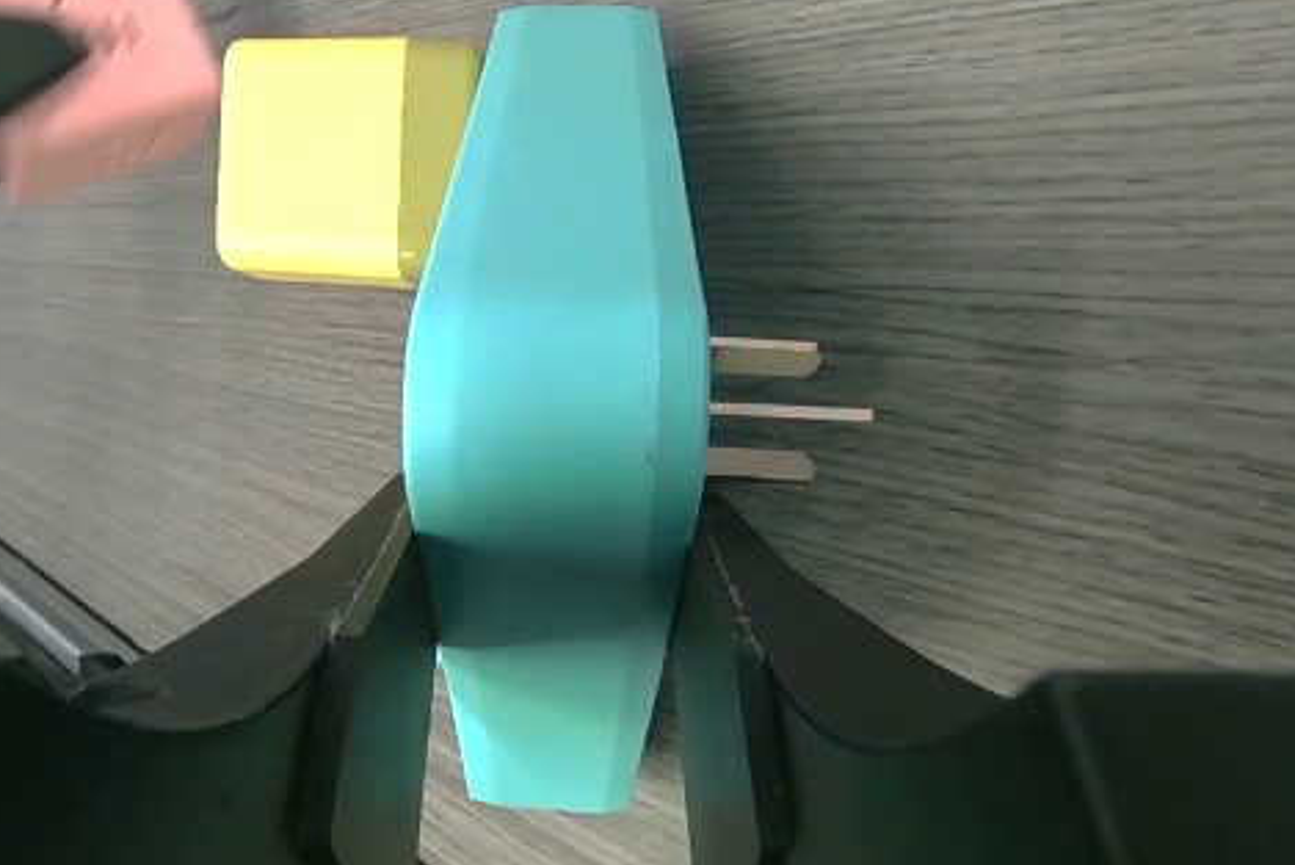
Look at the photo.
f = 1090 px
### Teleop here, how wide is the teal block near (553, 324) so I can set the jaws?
About 3.1 centimeters

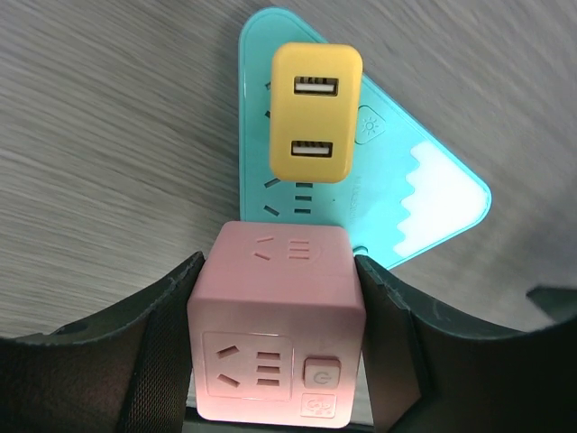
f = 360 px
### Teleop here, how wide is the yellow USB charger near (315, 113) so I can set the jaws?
About 3.2 centimeters

